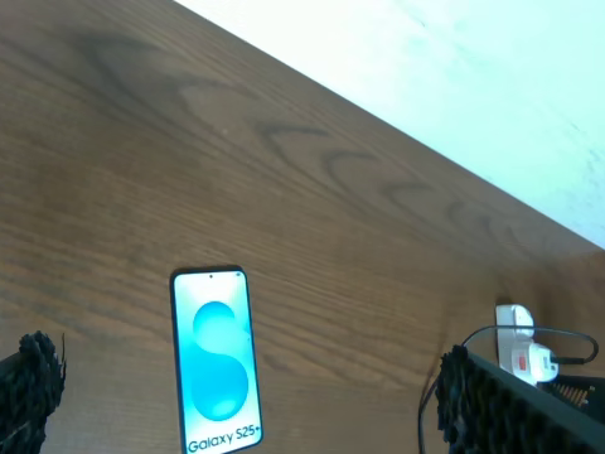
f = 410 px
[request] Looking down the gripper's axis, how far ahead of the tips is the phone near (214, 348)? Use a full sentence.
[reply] Along the tool axis, the phone near (214, 348) sits beyond the tool tip by 0.21 meters.
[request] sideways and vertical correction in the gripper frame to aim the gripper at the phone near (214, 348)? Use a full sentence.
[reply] The sideways and vertical offset from the gripper's axis to the phone near (214, 348) is 0.03 meters left and 0.19 meters down.
